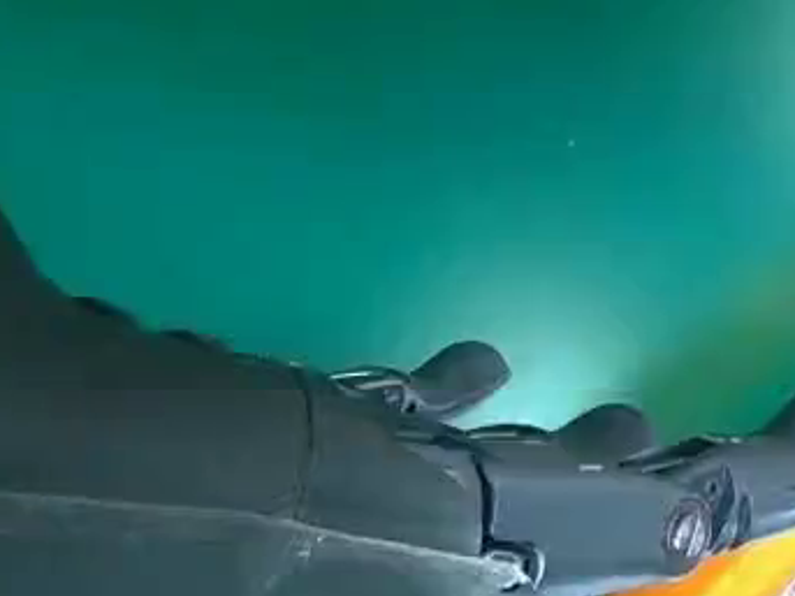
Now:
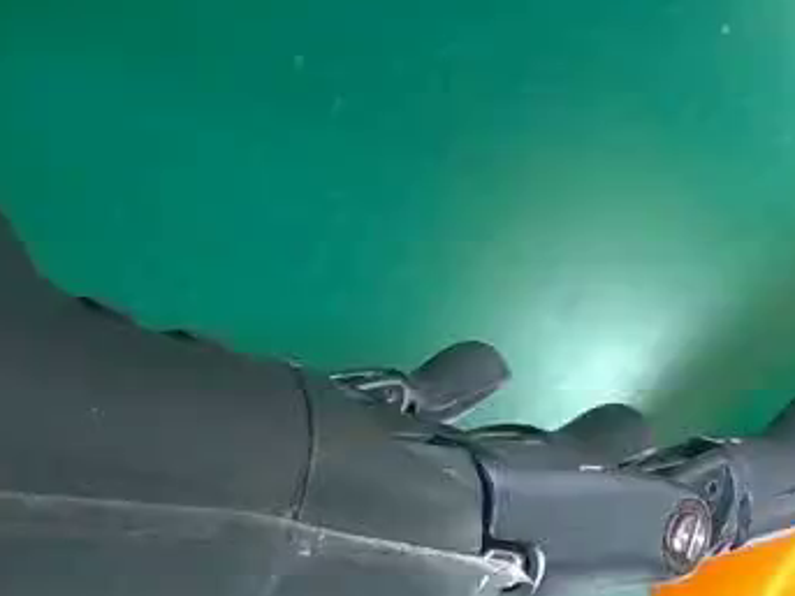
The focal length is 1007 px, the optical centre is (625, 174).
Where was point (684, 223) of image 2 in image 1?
[532, 330]
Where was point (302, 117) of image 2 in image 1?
[96, 210]
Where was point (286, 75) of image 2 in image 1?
[77, 168]
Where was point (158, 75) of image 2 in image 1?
out of view
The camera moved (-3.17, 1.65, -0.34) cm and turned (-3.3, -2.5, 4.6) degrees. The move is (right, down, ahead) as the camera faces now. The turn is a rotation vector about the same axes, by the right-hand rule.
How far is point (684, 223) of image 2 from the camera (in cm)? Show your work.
Same point in image 1: (532, 330)
Lens distortion: small
With the camera's turn undone = (532, 330) rotated by (3.3, 2.5, -4.6) degrees = (587, 276)
Disparity in x = 587 − 684 = -97 px
Pixels from centre = 587 − 625 = -38 px
Depth = (focal length × move right − pixels from centre × move ahead) / disparity = (1007 × (-3.17) − (-38) × (-0.34)) / (-97) = (-3192.19 − 12.92) / (-97) = -3205.11 / (-97) = 33.0 cm
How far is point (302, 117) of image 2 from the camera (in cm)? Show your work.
Same point in image 1: (96, 210)
Lens distortion: small
With the camera's turn undone = (96, 210) rotated by (3.3, 2.5, -4.6) degrees = (154, 191)
Disparity in x = 154 − 302 = -148 px
Pixels from centre = 154 − 625 = -471 px
Depth = (focal length × move right − pixels from centre × move ahead) / disparity = (1007 × (-3.17) − (-471) × (-0.34)) / (-148) = (-3192.19 − 160.14) / (-148) = -3352.33 / (-148) = 22.7 cm
